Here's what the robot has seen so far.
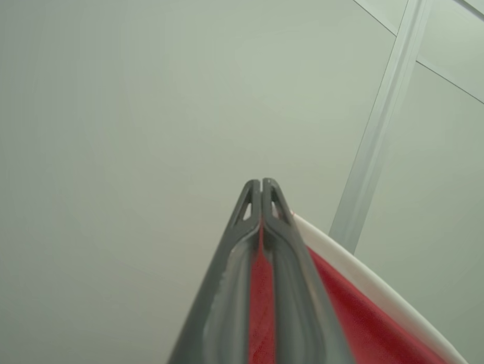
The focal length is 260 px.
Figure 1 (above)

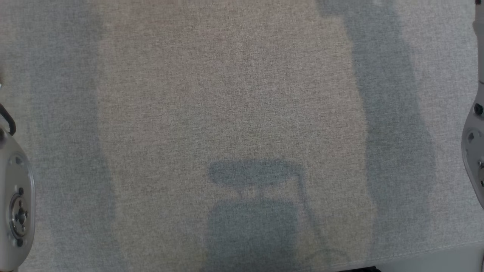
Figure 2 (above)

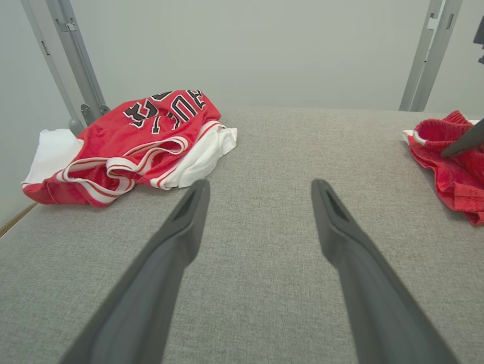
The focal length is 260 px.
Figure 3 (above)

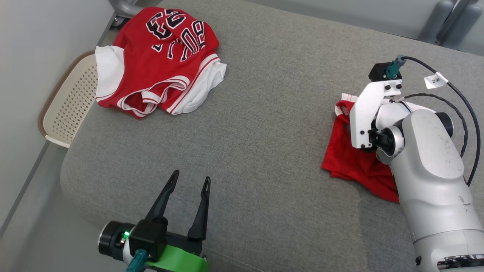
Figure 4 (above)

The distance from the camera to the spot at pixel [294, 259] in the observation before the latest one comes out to 0.216 meters.
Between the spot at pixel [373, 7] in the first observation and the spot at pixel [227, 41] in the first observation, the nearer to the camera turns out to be the spot at pixel [227, 41] in the first observation.
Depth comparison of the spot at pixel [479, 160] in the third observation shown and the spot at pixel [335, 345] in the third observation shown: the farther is the spot at pixel [479, 160] in the third observation shown.
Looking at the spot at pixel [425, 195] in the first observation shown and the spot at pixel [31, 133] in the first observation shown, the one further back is the spot at pixel [425, 195] in the first observation shown.
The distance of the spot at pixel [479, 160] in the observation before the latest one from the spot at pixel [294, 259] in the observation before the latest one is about 0.215 meters.
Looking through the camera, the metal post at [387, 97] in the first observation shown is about 0.493 meters away.
